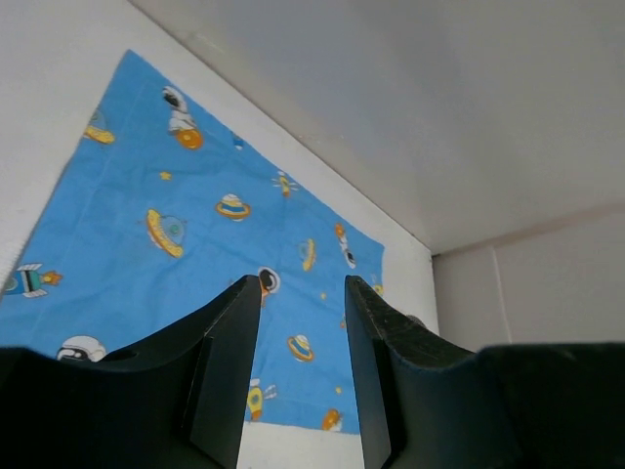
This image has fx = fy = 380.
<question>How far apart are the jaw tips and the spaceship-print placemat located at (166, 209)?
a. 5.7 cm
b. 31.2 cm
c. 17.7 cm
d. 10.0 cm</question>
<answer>b</answer>
